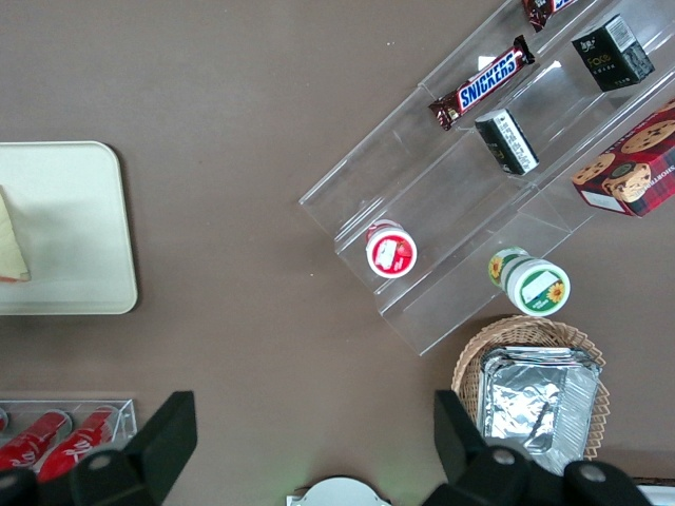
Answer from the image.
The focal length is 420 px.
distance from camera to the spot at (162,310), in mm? 633mm
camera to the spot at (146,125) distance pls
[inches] 22.3in
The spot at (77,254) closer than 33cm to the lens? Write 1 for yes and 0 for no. 0
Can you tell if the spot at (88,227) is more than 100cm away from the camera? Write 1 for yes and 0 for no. 0
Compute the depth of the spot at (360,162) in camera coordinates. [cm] 57.2cm
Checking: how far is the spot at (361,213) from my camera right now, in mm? 591mm
